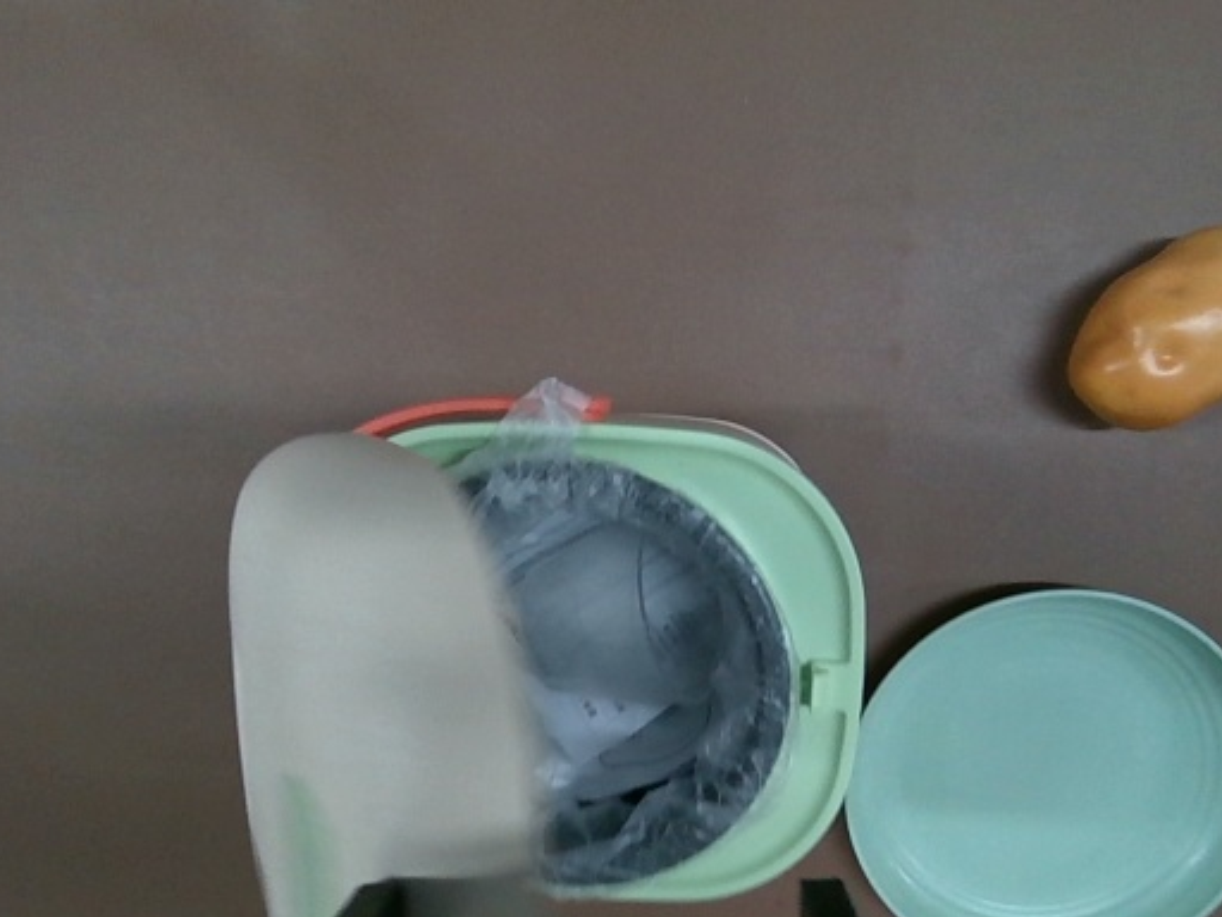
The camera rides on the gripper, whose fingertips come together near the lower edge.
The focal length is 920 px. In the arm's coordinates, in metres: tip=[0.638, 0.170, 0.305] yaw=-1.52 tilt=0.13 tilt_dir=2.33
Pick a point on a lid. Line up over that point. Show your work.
Lid: at (383, 696)
Going straight down, the gripper lands at: (684, 649)
Offset right in the picture ~ -0.036 m
Offset up in the picture ~ 0.035 m (as if seen from straight overhead; perspective puts the point's pixel below the landing spot)
Picture right, in the arm's axes = (cos(yaw), sin(yaw)) = (cos(-1.52), sin(-1.52)) = (0.051, -0.999)
Picture up, in the arm's axes = (-sin(yaw), cos(yaw)) = (0.999, 0.051)
Move = offset right * picture right + offset up * picture up = -0.036 * (0.051, -0.999) + 0.035 * (0.999, 0.051) = (0.033, 0.038) m
Goal = tip + move = (0.638, 0.170) + (0.033, 0.038) = (0.671, 0.208) m
Length of the move = sqrt(0.033**2 + 0.038**2) = 0.050 m
Lined up to begin with (within 0.02 m)? 0.050 >= 0.02, so no
